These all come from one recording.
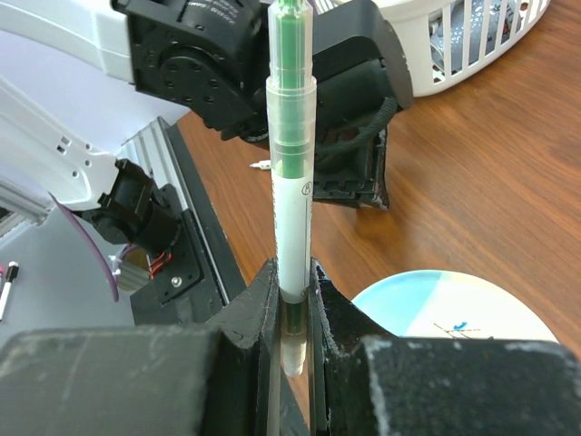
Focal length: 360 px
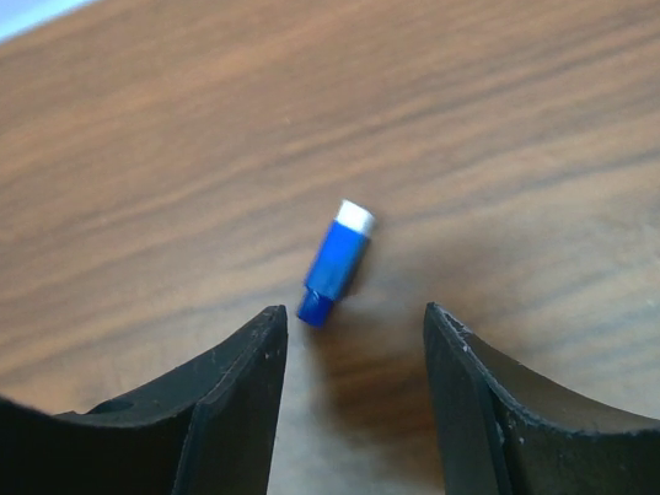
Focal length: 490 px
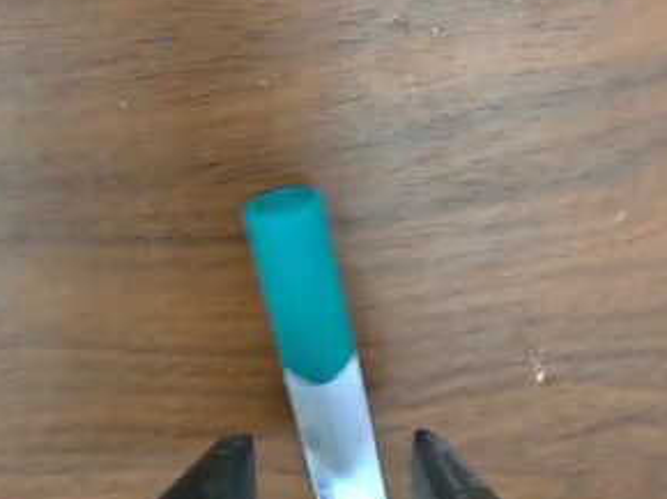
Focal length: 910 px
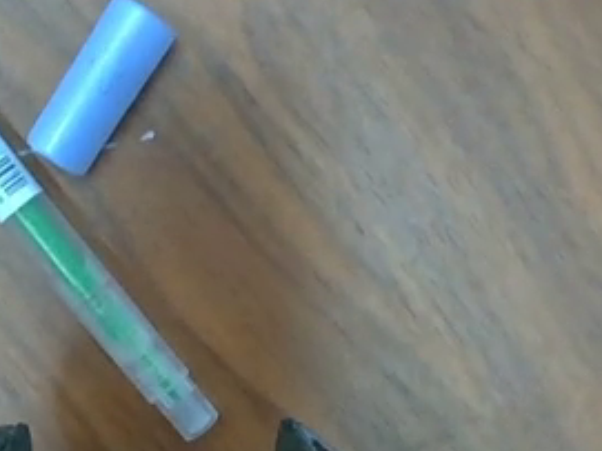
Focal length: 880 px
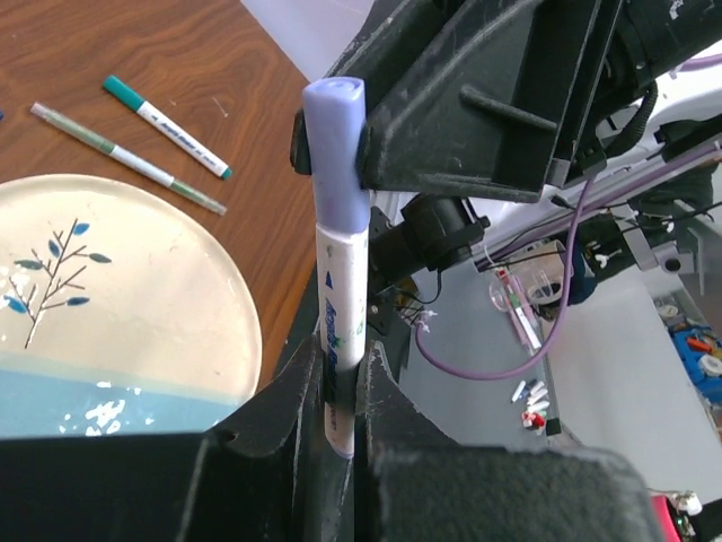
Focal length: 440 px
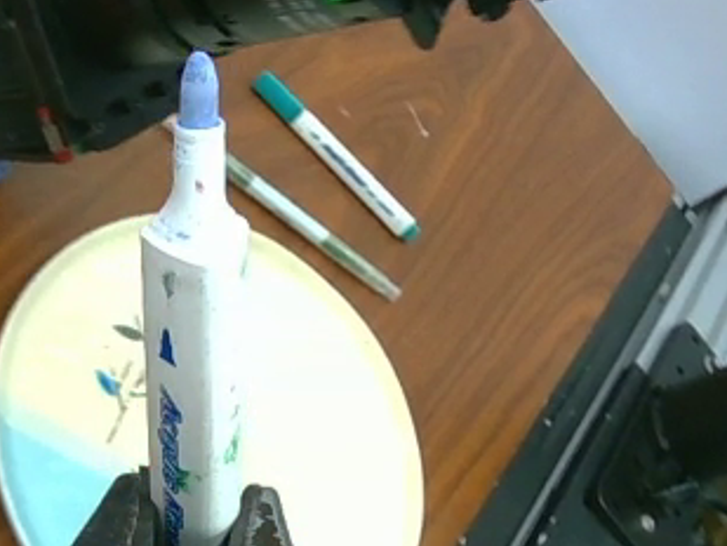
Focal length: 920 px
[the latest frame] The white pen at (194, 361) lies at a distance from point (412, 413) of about 37.5 centimetres.
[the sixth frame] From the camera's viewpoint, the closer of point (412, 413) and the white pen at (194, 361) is the white pen at (194, 361).
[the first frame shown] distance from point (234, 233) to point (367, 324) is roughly 41.7 centimetres
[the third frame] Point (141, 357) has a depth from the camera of 15.5 centimetres.
